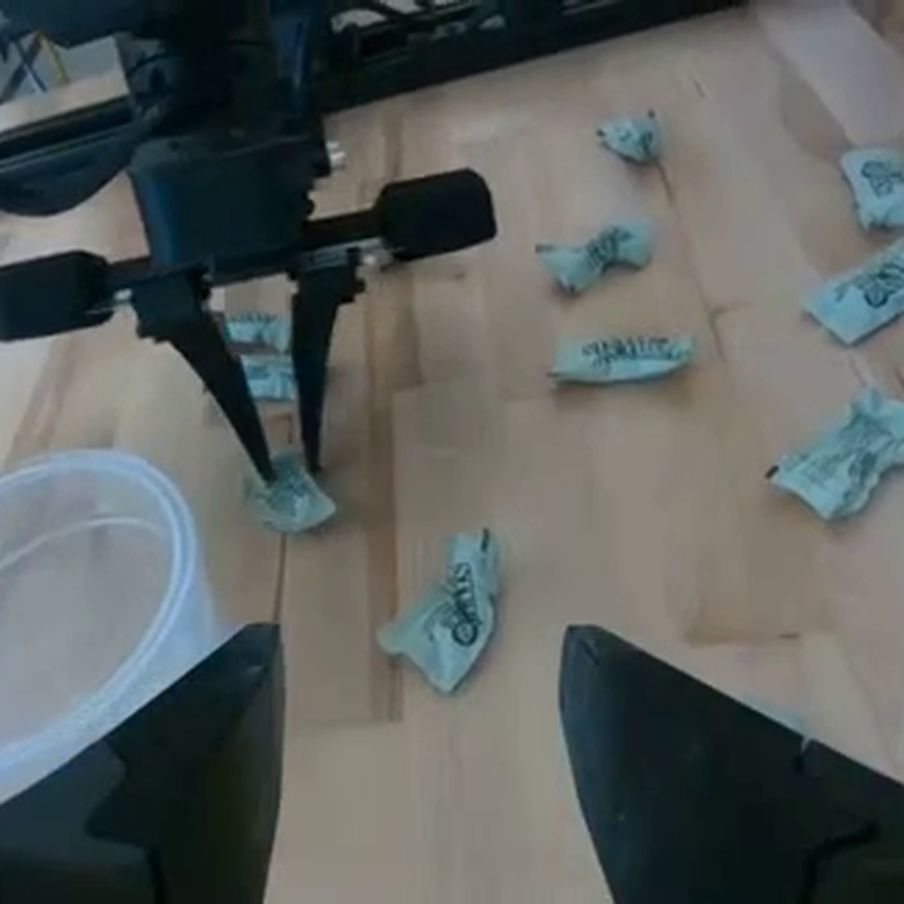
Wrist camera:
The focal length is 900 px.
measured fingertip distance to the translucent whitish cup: 281 mm
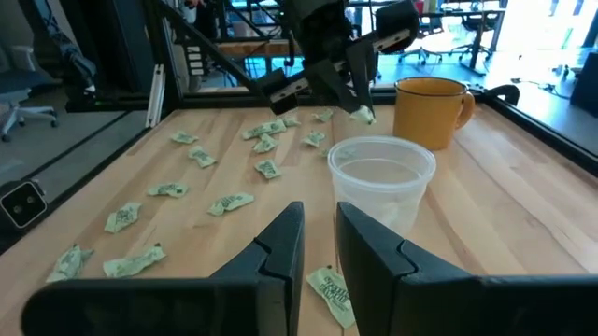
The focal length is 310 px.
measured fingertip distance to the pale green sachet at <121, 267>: 277 mm
